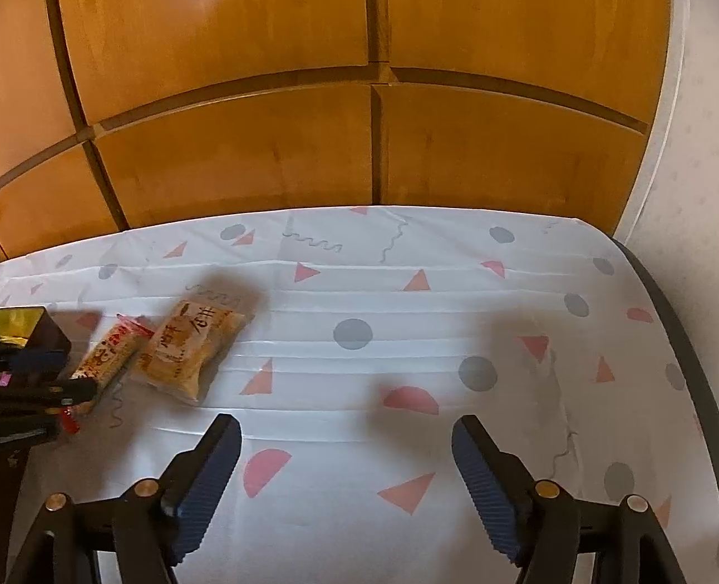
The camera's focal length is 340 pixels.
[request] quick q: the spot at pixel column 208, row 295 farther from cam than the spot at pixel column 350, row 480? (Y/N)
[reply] Y
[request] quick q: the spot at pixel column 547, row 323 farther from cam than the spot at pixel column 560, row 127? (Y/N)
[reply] N
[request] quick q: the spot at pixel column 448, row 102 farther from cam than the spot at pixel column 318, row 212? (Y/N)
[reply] N
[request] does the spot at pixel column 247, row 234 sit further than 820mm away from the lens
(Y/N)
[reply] N
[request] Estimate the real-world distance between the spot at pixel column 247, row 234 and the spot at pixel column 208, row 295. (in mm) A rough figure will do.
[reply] about 96mm
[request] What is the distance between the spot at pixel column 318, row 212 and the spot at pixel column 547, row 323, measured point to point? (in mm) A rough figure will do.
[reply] about 281mm
